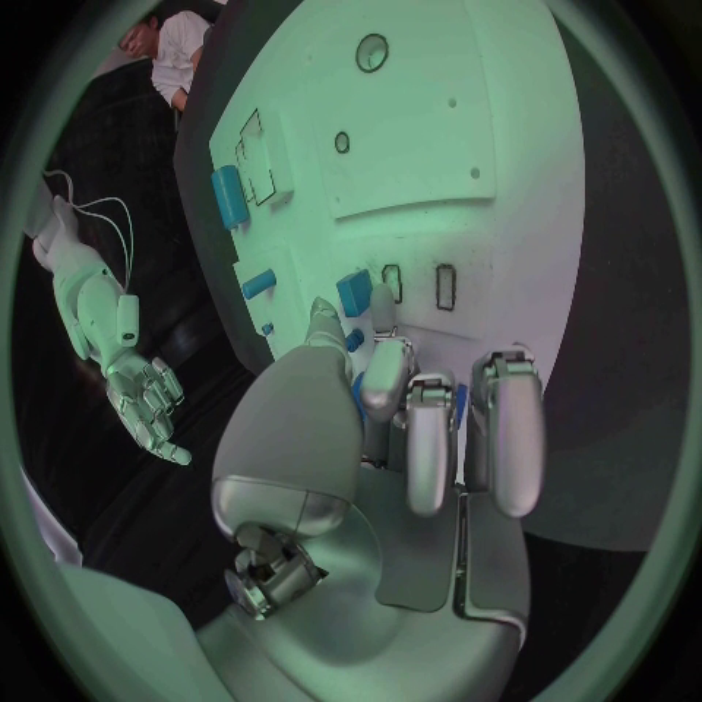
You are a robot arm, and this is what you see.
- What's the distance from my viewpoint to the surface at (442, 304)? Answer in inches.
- Roughly 4.7 in
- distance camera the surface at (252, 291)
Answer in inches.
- Roughly 7.5 in
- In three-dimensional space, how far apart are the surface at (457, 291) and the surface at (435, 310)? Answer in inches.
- Roughly 0.7 in
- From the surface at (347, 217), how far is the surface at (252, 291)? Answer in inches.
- Roughly 4.7 in
